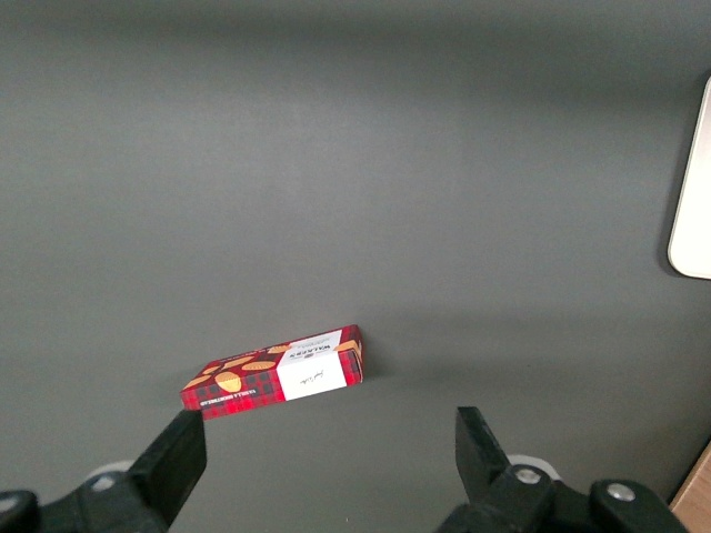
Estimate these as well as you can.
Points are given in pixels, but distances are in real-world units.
The point at (337,185) and the point at (296,463): distance? -> 38.0 cm
i need the depth for the point at (170,213) -> 54.1 cm
What's the depth of the red biscuit box at (276,372) in this frame? Write 'can't see it' for anything that's not in the picture. -> 45.6 cm
